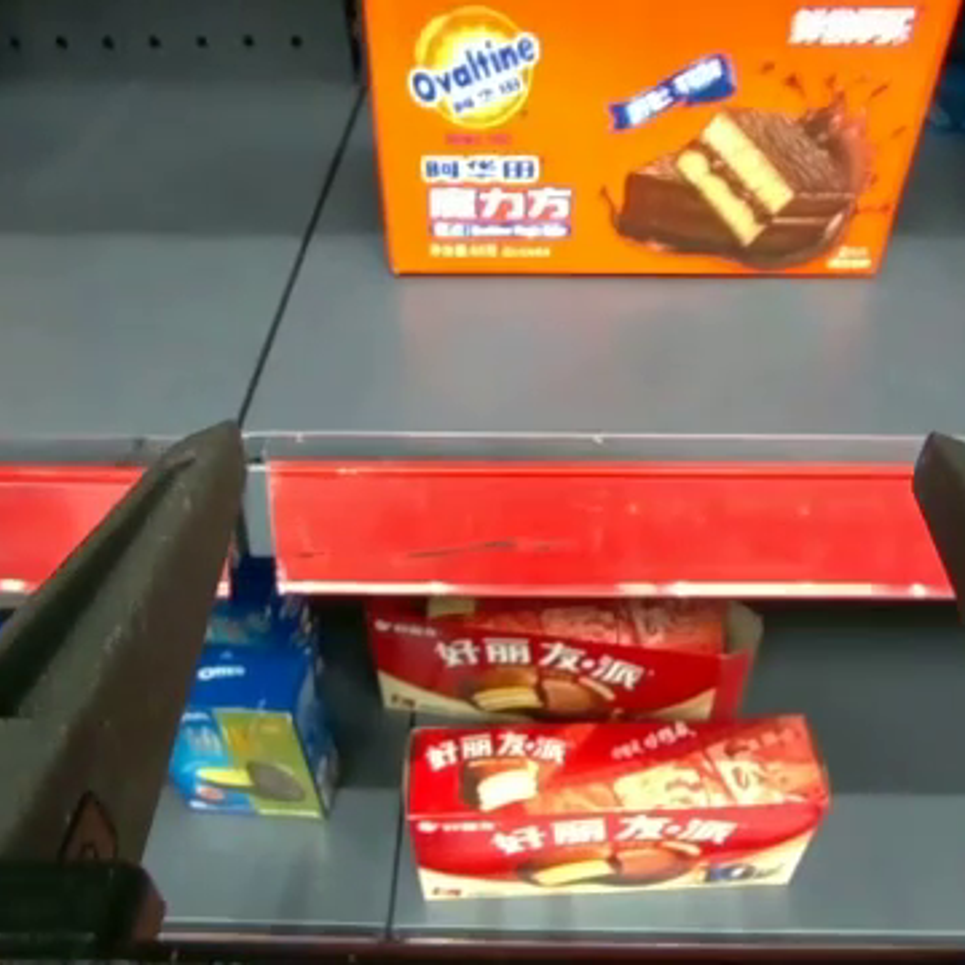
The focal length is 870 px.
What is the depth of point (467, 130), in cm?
28.0
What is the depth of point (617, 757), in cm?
51.6
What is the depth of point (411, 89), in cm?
27.2
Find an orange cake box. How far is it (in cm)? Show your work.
Pixel: (625, 135)
Opposite edges: (376, 138), (918, 138)
Span in pixels = 918 - 376 = 542 px
True span ≈ 17.5 cm
Depth = focal length · true span / span in pixels = 870 · 17.5 / 542 = 28.1 cm
